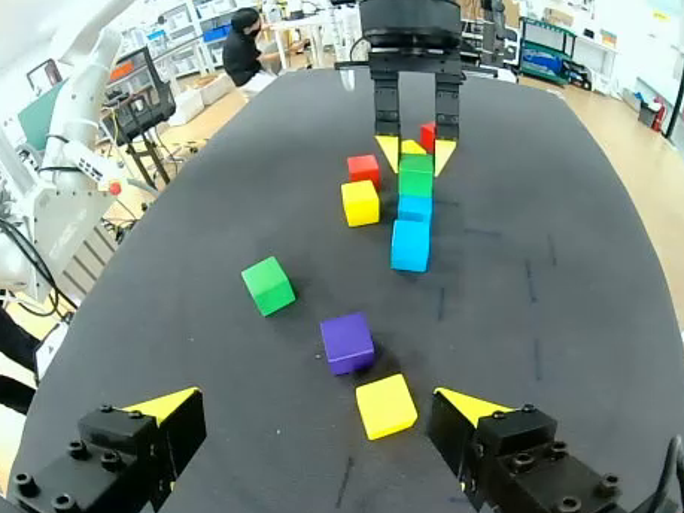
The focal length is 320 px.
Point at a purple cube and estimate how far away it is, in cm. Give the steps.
Location: (346, 340)
Opposite edges: (326, 349), (371, 339)
Span in pixels = √((371 - 326)² + (349 - 339)²) = 46 px
Actual span ≈ 3.0 cm
Depth = focal length × actual span / span in pixels = 320 × 3.0 / 46 = 20.9 cm
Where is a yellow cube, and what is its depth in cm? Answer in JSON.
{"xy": [385, 404], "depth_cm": 17.2}
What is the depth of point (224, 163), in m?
0.41
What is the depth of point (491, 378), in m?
0.20
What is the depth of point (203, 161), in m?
0.43
